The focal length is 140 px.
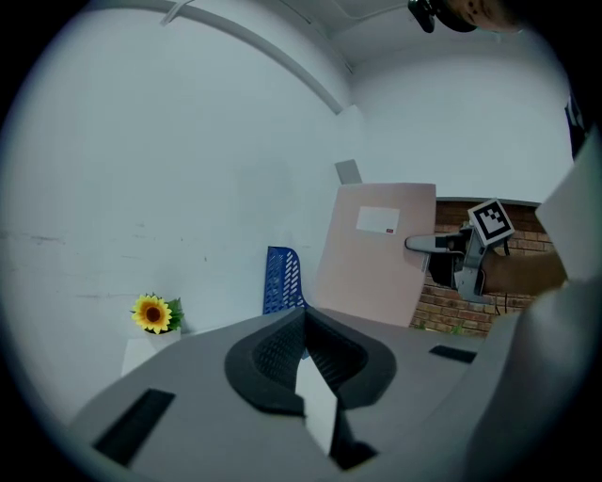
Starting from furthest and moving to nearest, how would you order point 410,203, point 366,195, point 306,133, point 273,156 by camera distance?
point 306,133 → point 273,156 → point 366,195 → point 410,203

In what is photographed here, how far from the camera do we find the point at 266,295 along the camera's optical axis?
51.6 centimetres

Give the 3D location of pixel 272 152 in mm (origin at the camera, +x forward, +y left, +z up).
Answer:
(552, 123, 377)

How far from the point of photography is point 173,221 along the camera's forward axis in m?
0.334

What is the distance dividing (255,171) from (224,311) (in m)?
0.537

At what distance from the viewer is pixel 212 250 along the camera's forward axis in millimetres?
420

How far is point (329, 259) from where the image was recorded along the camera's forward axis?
0.333m

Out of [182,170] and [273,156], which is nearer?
[182,170]

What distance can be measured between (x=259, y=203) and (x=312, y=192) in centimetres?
32.8

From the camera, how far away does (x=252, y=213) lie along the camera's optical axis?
0.516 meters

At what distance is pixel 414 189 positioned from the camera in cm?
24.2

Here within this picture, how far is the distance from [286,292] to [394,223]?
0.399 meters

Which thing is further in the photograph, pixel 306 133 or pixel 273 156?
pixel 306 133

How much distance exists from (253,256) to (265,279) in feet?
0.358

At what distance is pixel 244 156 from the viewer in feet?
1.545

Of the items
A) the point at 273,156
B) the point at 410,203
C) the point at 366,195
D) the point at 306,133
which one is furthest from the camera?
the point at 306,133

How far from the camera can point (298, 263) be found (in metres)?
0.510

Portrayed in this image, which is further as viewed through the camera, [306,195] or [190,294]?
[306,195]

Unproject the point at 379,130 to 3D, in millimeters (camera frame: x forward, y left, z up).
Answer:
(816, -581, 803)

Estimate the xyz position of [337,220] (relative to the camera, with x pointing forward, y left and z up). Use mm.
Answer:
(335, -88, 44)

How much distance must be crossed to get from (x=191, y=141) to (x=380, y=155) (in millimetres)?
1062

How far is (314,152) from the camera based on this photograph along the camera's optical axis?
0.737 meters

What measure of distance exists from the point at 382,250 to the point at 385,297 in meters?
0.094
